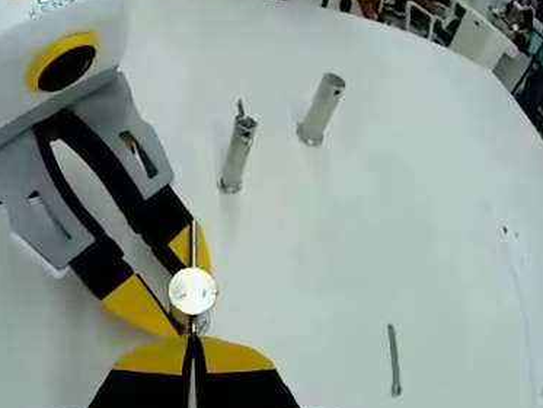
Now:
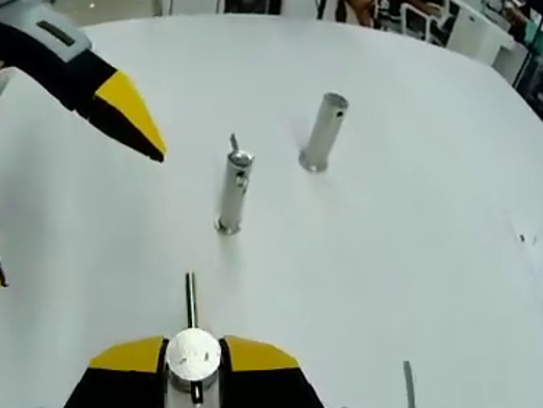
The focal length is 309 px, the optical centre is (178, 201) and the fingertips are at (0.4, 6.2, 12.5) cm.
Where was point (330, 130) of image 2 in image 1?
[327, 106]
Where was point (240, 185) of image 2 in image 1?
[245, 144]
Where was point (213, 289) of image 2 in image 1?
[214, 238]
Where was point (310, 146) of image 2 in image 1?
[308, 120]
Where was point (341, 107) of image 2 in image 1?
[338, 86]
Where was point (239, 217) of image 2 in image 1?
[240, 178]
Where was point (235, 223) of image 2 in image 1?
[235, 183]
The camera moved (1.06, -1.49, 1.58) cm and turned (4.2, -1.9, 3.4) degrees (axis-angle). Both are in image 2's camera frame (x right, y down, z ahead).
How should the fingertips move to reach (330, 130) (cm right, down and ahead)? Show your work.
Match in image 1: (327, 106)
Lens distortion: too large to triangulate
Depth by eye ≈ 20.0 cm
Right of the camera ≈ 11.0 cm
Down from the camera ≈ -5.1 cm
From the fingertips = (right, down, depth) − fingertips = (11.0, -5.1, 20.0) − (0.4, 6.2, 12.5) = (10.6, -11.3, 7.5) cm
Between the fingers? no
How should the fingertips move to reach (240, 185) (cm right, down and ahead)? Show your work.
Match in image 1: (245, 144)
Lens distortion: too large to triangulate
Depth by eye ≈ 16.2 cm
Right of the camera = (x − centre x) × depth ÷ focal length = (240 − 178) × 16.2 ÷ 309 = 3.3 cm
Down from the camera = (y − centre y) × depth ÷ focal length = (185 − 201) × 16.2 ÷ 309 = -0.8 cm
From the fingertips = (right, down, depth) − fingertips = (3.3, -0.8, 16.2) − (0.4, 6.2, 12.5) = (2.9, -7.0, 3.7) cm
Between the fingers? no
